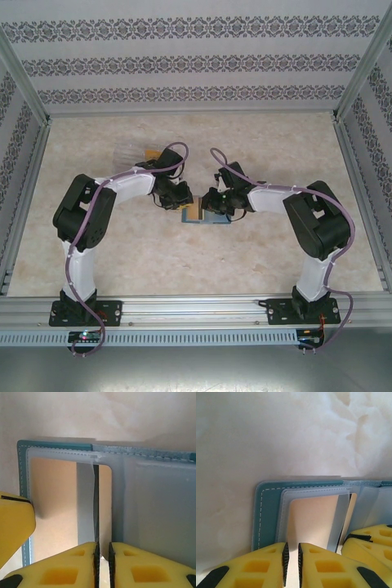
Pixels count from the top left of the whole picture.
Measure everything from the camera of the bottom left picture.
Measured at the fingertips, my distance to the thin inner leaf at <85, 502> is 2.4 cm.
